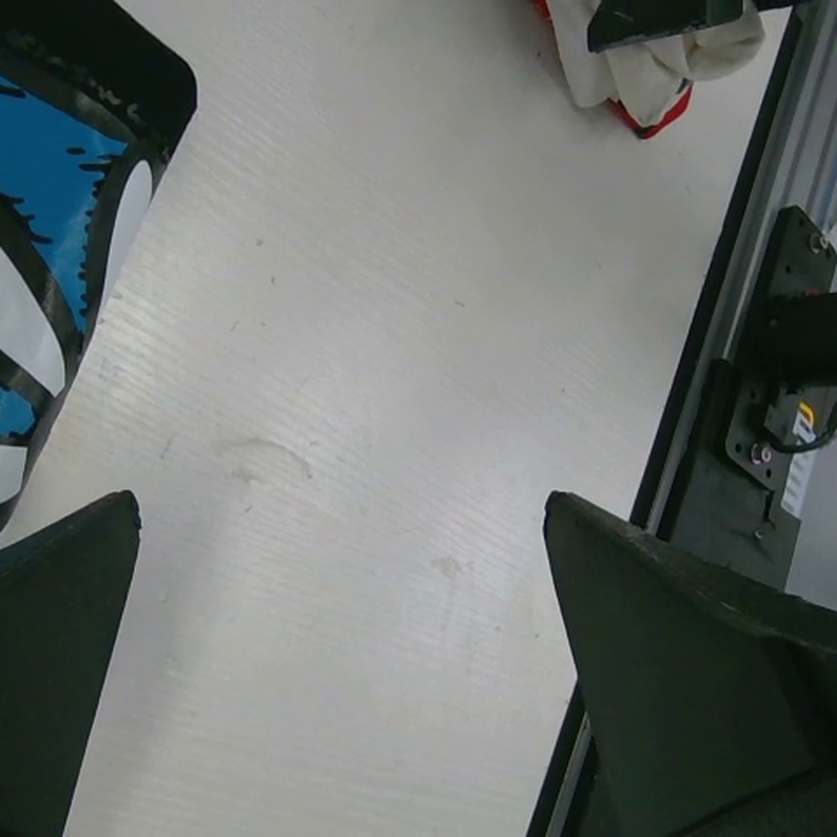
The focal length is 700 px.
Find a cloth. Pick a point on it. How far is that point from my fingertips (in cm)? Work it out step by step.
Where the fingertips would meet: pixel (326, 511), depth ≈ 14.9 cm
Cloth: pixel (644, 77), depth ≈ 36.8 cm
Forward = object depth - fingertip depth = 36.8 - 14.9 = 21.9 cm
Right of the fingertips ≈ 16.9 cm
Down from the fingertips ≈ -20.7 cm
Straight-line distance = √(forward² + right² + down²) = √(21.9² + 16.9² + (-20.7)²) = 34.6 cm
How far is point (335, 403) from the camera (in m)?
0.318
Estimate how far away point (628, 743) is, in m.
0.107
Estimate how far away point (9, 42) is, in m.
0.222
